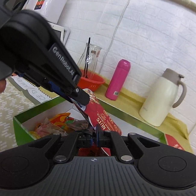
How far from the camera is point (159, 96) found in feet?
1.435

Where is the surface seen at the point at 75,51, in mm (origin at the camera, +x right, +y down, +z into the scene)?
(-140, -293, 657)

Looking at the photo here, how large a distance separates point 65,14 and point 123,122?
79.0 cm

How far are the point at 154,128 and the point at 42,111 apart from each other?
278 millimetres

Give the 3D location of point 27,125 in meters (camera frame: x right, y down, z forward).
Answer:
(-0.125, 0.048, 0.168)

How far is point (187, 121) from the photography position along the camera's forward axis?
1.618 feet

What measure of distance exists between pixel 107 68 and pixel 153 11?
0.450m

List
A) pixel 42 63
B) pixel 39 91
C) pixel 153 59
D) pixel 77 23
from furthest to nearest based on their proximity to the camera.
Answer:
pixel 77 23 > pixel 153 59 > pixel 39 91 > pixel 42 63

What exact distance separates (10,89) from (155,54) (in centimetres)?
65.5

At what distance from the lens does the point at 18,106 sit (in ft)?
0.808

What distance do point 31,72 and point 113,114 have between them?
0.231 meters

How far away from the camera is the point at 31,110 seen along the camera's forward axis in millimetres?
168

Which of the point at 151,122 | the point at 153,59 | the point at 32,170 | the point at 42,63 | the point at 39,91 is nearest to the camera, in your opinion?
the point at 32,170

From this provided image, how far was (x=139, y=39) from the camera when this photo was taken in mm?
508

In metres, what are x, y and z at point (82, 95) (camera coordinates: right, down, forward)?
(-0.021, -0.004, 0.149)

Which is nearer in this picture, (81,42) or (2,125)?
(2,125)

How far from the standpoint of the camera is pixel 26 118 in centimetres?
15.9

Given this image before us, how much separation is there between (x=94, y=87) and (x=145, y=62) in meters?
0.297

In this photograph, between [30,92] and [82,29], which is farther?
[82,29]

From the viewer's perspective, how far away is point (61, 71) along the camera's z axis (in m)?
0.085

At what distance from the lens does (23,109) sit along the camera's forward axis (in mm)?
246

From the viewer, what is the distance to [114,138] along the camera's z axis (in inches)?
3.28

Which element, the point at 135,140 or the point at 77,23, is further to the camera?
the point at 77,23
